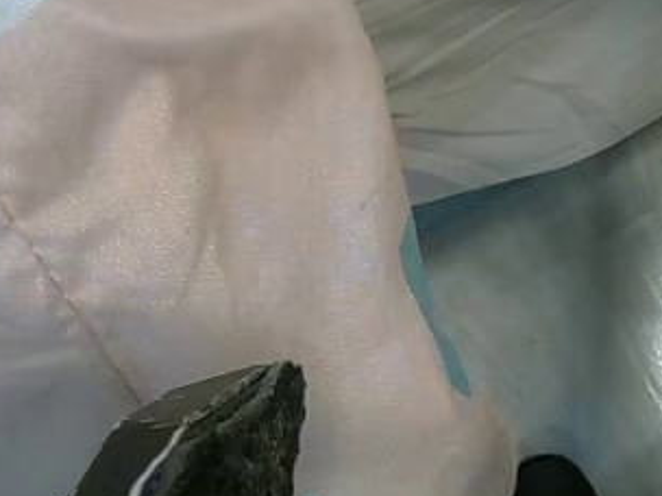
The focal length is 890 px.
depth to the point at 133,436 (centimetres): 8.3
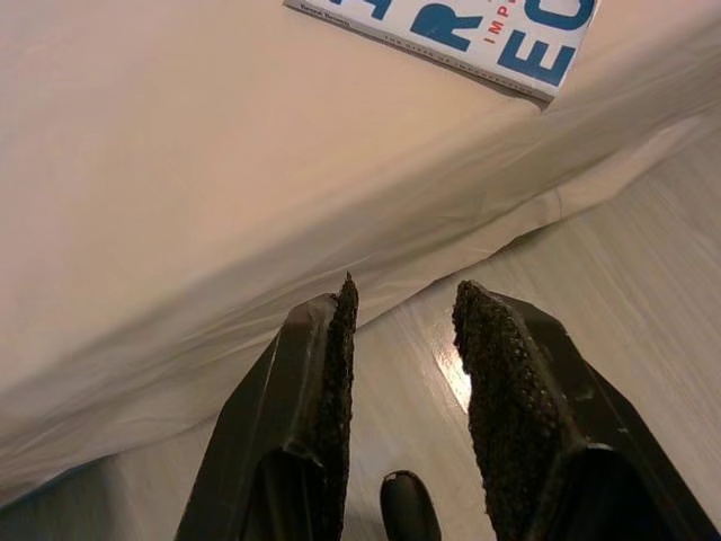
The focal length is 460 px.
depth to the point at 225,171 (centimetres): 30.6
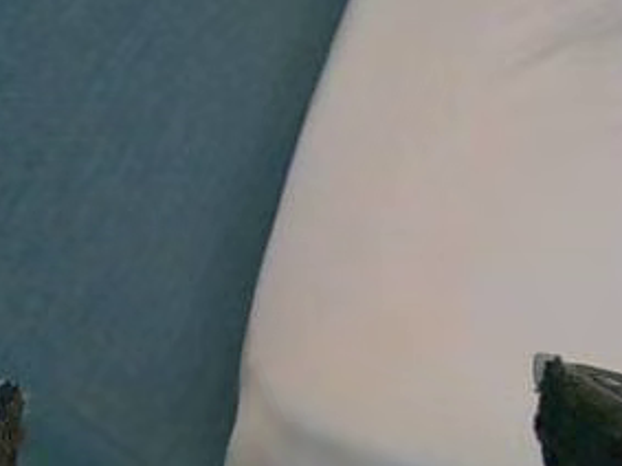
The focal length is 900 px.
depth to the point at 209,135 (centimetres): 35.0
